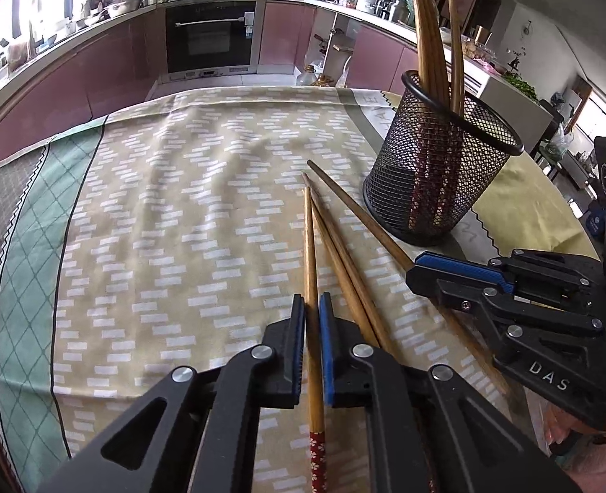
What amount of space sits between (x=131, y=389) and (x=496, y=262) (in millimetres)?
211

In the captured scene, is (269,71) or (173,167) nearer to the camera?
(173,167)

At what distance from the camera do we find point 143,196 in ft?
0.52

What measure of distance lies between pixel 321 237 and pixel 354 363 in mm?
98

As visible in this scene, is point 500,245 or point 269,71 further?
point 269,71

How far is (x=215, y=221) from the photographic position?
0.521 feet

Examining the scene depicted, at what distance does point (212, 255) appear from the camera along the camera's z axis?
0.481 feet

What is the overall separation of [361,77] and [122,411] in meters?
1.45

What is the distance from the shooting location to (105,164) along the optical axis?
6.72 inches

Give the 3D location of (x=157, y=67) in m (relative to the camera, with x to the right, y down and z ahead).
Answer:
(-1.281, -1.523, 1.559)

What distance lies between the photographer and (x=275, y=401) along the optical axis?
7.0 centimetres

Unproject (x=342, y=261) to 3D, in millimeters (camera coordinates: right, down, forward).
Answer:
(24, 9, 156)

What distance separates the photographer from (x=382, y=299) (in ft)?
0.49

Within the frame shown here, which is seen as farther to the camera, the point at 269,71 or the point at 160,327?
the point at 269,71

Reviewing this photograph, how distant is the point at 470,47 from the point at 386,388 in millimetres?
1134

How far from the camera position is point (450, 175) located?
0.13 metres

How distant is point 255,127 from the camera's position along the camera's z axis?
0.22 metres

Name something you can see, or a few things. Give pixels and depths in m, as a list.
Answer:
- patterned tablecloth (190,200): 0.165 m
- oven (211,36): 1.534 m
- light wooden chopstick (309,250): 0.151 m
